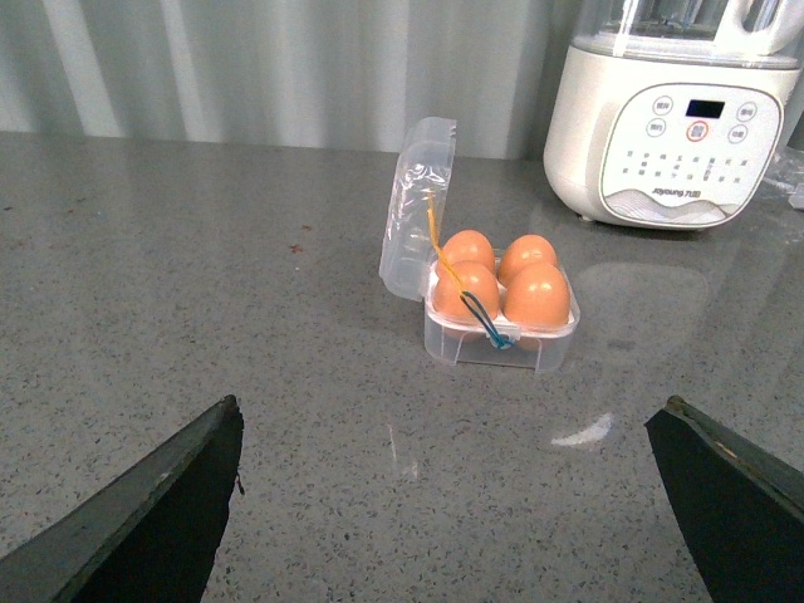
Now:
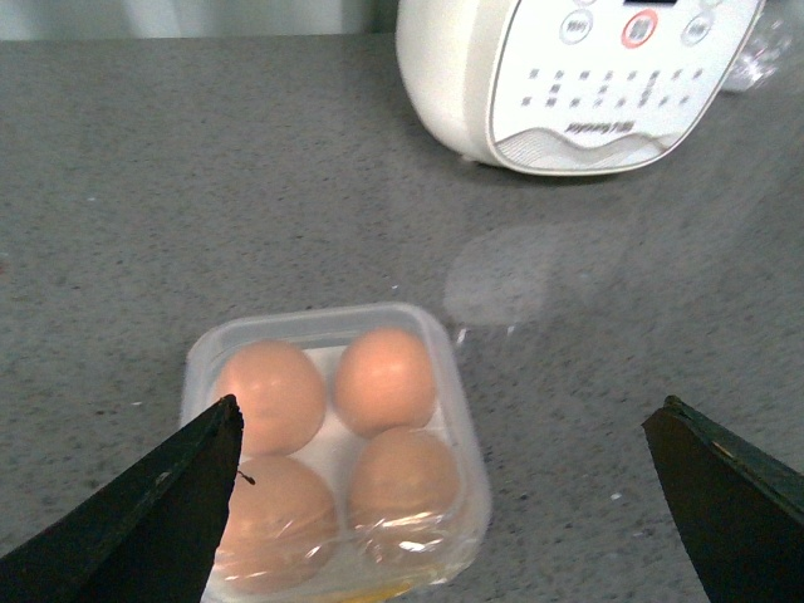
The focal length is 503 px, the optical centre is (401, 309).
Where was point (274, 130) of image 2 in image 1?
[459, 195]
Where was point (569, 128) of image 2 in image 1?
[655, 191]
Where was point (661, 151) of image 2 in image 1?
[724, 216]
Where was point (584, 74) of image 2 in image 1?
[663, 156]
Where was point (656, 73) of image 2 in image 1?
[712, 159]
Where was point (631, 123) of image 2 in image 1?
[698, 192]
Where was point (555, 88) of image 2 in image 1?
[644, 164]
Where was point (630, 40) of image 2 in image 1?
[691, 137]
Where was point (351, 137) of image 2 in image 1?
[508, 203]
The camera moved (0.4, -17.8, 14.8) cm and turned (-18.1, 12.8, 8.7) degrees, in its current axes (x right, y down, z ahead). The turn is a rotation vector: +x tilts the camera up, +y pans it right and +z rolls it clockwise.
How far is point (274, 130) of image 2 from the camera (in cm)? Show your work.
Match in image 1: (459, 195)
Lens distortion: small
Without the rotation = (459, 195) rotated by (18.1, -12.8, -8.7) degrees = (312, 8)
Parallax in y = 8 − 130 = -122 px
Pixels from centre = 8 − 309 = -301 px
Depth = (focal length × move down − pixels from centre × move ahead) / parallax = (503 × (-17.8) − (-301) × 14.8) / (-122) = (-8953.4 − (-4454.8)) / (-122) = -4498.6 / (-122) = 36.9 cm
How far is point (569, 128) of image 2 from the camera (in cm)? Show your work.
Match in image 1: (655, 191)
Lens distortion: small
Without the rotation = (655, 191) rotated by (18.1, -12.8, -8.7) degrees = (518, -11)
Parallax in y = -11 − 128 = -139 px
Pixels from centre = -11 − 309 = -320 px
Depth = (focal length × move down − pixels from centre × move ahead) / parallax = (503 × (-17.8) − (-320) × 14.8) / (-139) = (-8953.4 − (-4736)) / (-139) = -4217.4 / (-139) = 30.3 cm
